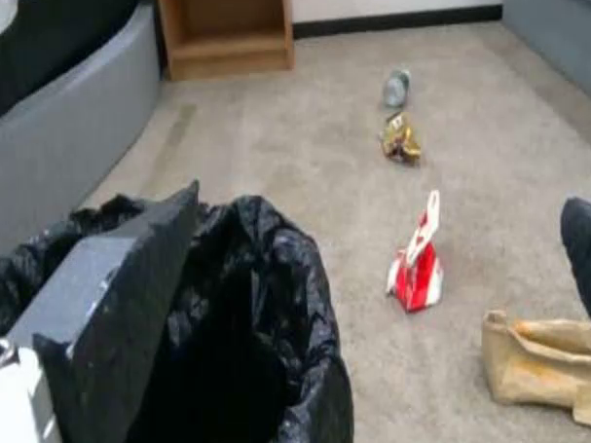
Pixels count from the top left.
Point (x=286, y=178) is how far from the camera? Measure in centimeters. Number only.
101.6
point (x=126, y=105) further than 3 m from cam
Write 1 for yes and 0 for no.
0
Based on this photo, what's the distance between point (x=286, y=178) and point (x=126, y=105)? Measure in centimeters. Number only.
44.3
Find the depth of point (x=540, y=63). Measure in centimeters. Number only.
139.8
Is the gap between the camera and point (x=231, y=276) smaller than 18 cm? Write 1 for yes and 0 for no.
0
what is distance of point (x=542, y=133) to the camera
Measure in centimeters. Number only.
104.7
